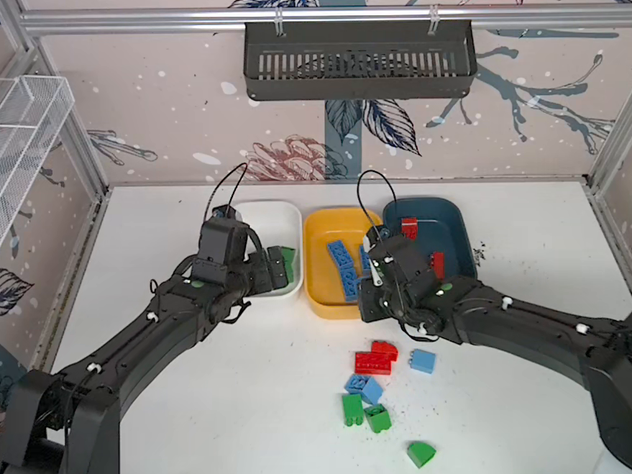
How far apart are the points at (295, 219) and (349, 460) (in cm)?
48.0
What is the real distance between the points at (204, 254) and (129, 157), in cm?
63.3
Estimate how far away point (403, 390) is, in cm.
91.3
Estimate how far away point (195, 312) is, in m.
0.608
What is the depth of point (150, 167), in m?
1.234
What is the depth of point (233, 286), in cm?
73.1
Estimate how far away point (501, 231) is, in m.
1.129
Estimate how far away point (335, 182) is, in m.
1.287
